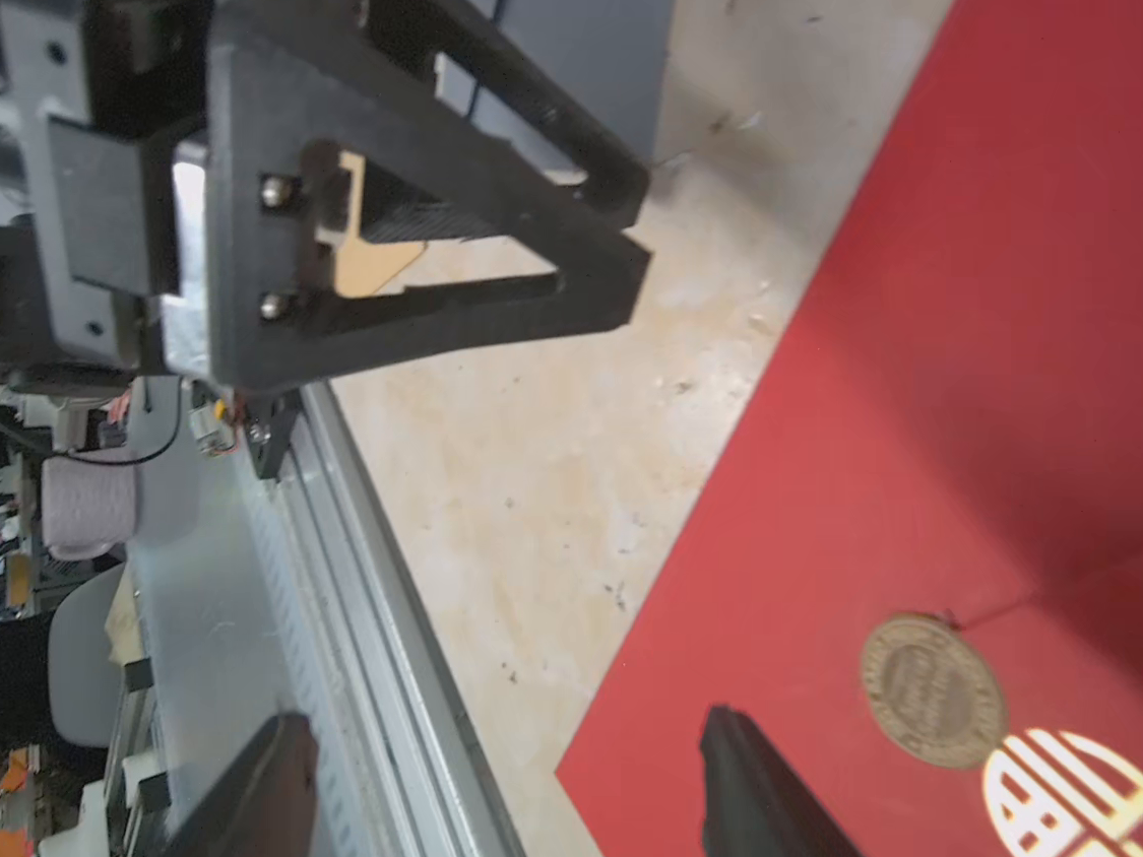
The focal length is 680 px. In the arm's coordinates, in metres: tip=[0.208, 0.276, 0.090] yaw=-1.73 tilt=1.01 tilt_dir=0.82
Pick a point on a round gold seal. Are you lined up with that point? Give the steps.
Round gold seal: pixel (933, 693)
Where the gripper would land if lowered vertically: (813, 610)
Offset right in the picture ≈ 0.023 m
Offset up in the picture ≈ -0.009 m
Picture right, in the arm's axes = (cos(yaw), sin(yaw)) = (cos(-1.73), sin(-1.73)) = (-0.159, -0.987)
Picture up, in the arm's axes = (-sin(yaw), cos(yaw)) = (0.987, -0.159)
Move = offset right · picture right + offset up · picture up = 0.023 · (-0.159, -0.987) + (-0.009) · (0.987, -0.159) = (-0.013, -0.021) m
New position = tip + move = (0.208, 0.276) + (-0.013, -0.021) = (0.195, 0.255) m
Distance to move = √((-0.013)² + (-0.021)²) = 0.025 m
Lined up (within 0.02 m)? 0.025 ≥ 0.02, so no
